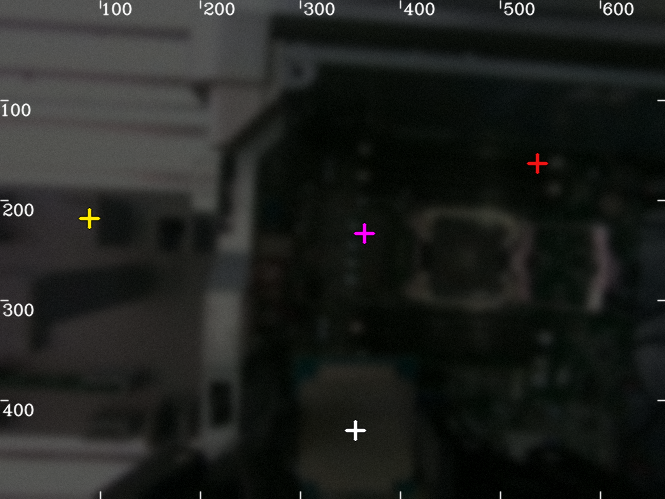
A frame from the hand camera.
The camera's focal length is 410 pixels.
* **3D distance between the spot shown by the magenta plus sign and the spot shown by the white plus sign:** 20 centimetres.
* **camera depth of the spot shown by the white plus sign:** 15 centimetres.
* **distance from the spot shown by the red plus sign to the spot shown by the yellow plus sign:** 37 centimetres.
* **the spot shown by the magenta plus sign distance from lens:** 33 centimetres.
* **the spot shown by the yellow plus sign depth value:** 33 centimetres.
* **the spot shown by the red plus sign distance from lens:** 33 centimetres.
